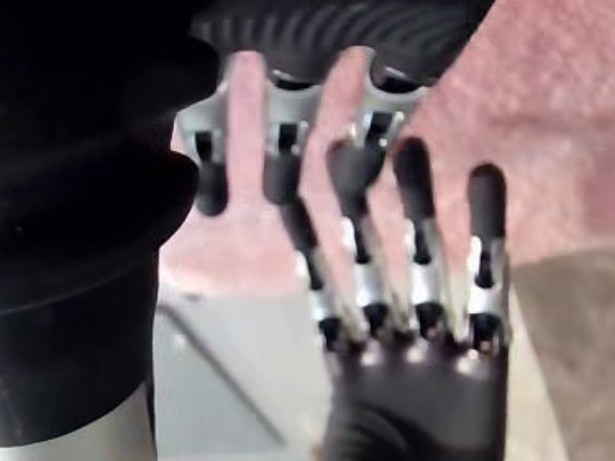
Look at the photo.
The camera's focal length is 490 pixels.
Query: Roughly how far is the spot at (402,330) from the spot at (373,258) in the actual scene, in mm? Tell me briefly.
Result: 36 mm or so.
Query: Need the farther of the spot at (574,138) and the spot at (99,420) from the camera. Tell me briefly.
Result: Looks like the spot at (574,138).
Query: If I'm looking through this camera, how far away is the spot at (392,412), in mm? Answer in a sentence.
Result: That's 236 mm.
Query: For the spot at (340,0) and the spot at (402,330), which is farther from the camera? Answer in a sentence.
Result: That's the spot at (402,330).
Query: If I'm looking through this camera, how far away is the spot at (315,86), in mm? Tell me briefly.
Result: 128 mm or so.
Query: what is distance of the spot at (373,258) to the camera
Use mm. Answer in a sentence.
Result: That's 240 mm.
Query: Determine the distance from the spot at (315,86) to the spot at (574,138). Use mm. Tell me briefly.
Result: Roughly 208 mm.
